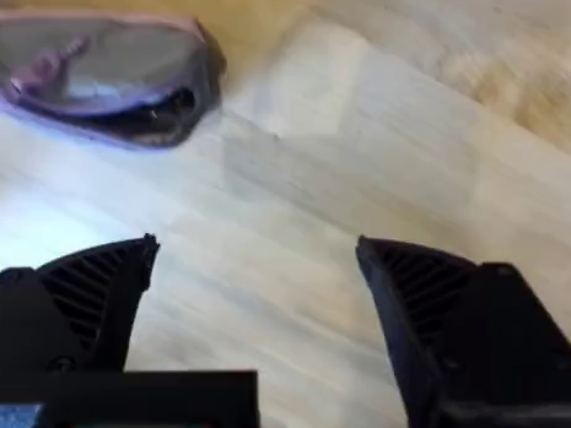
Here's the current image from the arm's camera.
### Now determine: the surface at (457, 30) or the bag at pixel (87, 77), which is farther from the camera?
the surface at (457, 30)

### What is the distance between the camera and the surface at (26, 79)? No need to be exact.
approx. 0.27 meters

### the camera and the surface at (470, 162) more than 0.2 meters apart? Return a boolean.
true

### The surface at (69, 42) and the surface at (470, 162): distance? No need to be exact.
approx. 0.30 meters

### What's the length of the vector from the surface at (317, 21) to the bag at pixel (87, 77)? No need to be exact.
approx. 0.17 meters

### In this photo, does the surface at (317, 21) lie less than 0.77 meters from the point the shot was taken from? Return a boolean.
true

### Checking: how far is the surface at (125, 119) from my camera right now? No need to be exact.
approx. 0.29 meters

